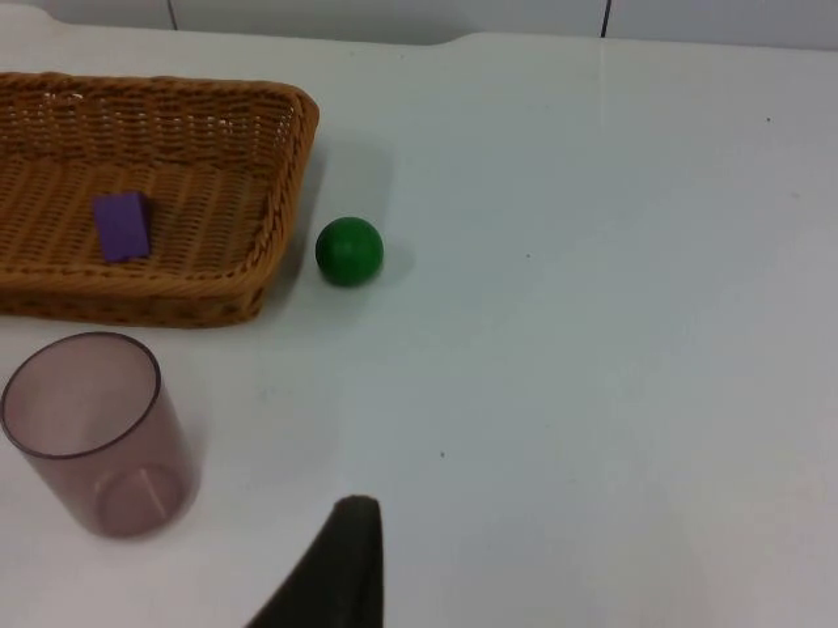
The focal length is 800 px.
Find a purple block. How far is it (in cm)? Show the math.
Position in the image: (122, 226)
Opposite edges: (119, 194), (128, 260)
Span in pixels = √((128 - 119)² + (260 - 194)²) = 67 px
Actual span ≈ 4.3 cm
Depth = focal length × actual span / span in pixels = 800 × 4.3 / 67 = 51.3 cm
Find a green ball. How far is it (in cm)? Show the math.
Position in the image: (350, 250)
Opposite edges: (348, 217), (348, 287)
Span in pixels = 287 - 217 = 70 px
Actual span ≈ 4.5 cm
Depth = focal length × actual span / span in pixels = 800 × 4.5 / 70 = 51.4 cm
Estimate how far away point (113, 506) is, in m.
0.377
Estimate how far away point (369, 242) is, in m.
0.513
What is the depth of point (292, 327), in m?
0.507
